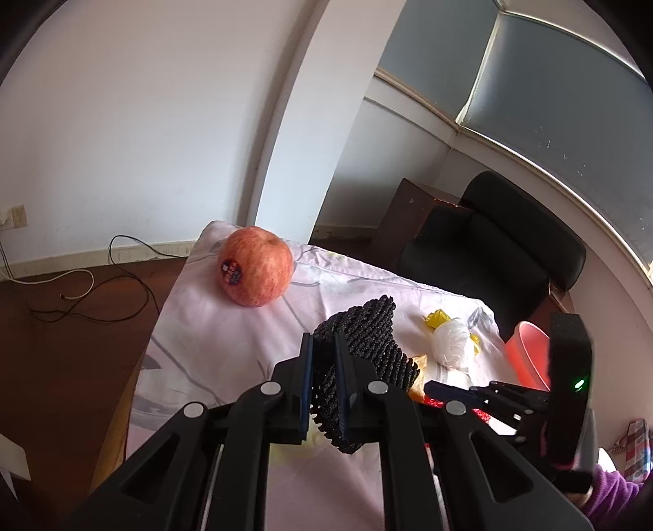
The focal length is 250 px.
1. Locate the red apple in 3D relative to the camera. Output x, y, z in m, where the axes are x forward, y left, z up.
[0.225, 0.064, 0.013]
